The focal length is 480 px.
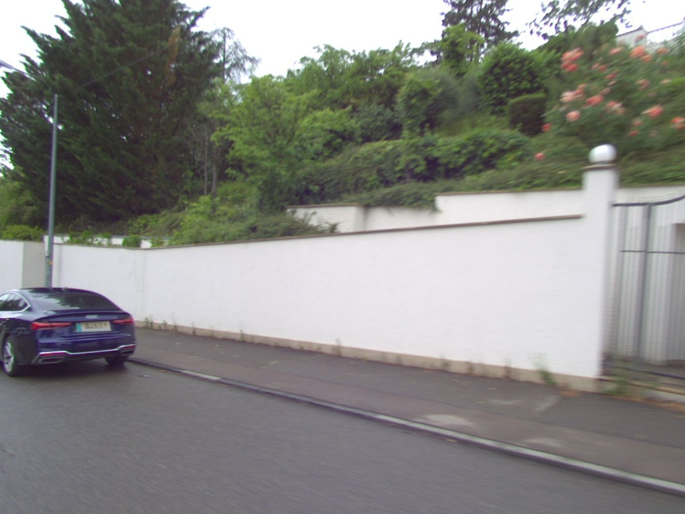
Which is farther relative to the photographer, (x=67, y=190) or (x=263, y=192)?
(x=67, y=190)

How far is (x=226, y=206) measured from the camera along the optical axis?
14.2m

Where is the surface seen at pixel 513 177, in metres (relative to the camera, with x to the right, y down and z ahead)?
(3.12, -1.40, 8.76)

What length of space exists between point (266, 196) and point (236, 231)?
3.20m

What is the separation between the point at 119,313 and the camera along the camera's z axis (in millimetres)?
8036

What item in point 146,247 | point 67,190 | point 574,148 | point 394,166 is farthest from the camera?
point 67,190

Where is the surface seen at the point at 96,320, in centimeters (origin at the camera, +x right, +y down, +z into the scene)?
(-397, 100, 785)

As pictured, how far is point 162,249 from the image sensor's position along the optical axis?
13573mm

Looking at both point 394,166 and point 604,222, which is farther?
point 394,166

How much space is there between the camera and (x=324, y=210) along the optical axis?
11302mm

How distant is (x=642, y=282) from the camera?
24.2 ft

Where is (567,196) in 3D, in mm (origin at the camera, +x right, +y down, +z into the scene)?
(3797, -994, 8127)

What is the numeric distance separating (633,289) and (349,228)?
562 centimetres

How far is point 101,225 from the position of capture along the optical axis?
2222 cm

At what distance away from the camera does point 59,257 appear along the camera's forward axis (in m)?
19.0

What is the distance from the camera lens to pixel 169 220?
54.9 feet

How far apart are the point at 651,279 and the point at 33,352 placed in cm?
873

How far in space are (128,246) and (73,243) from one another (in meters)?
5.93

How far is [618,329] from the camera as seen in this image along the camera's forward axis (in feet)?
20.3

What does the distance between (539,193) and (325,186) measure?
592cm

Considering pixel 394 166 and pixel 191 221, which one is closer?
pixel 394 166

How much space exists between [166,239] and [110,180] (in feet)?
19.4

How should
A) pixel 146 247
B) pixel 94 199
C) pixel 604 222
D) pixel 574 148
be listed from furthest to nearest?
pixel 94 199 → pixel 146 247 → pixel 574 148 → pixel 604 222
